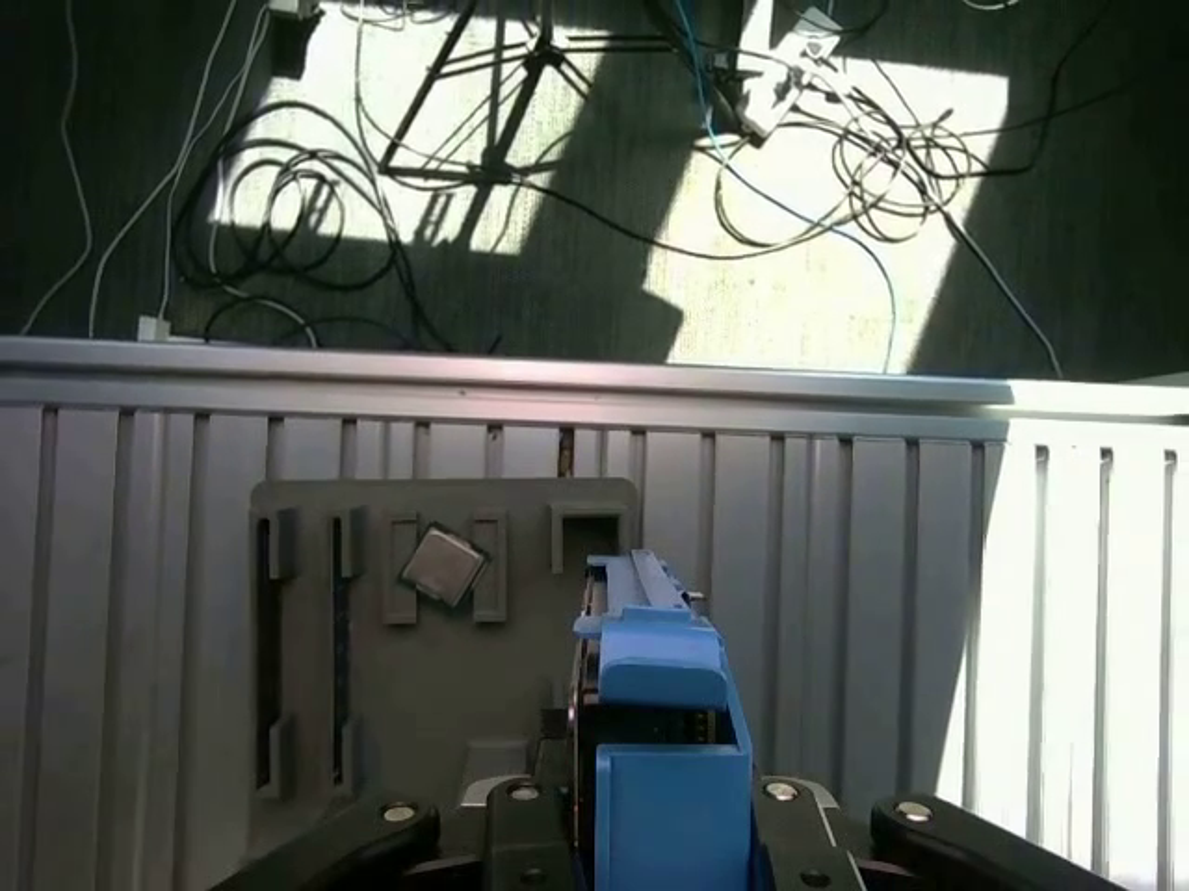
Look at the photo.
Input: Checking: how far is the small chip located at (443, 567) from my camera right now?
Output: Depth: 38.6 cm.
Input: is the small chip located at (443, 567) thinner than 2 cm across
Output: Nope
